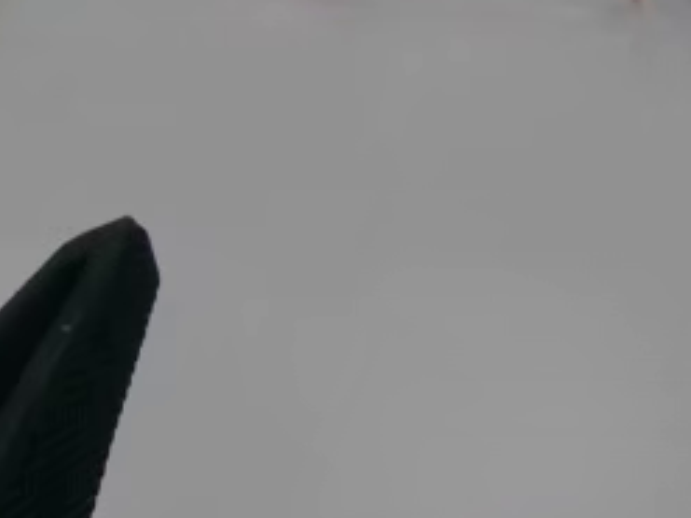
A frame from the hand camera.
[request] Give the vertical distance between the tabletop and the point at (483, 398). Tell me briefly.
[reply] Its height is 0.0cm.
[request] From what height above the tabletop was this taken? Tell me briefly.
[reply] It's 22.4cm up.
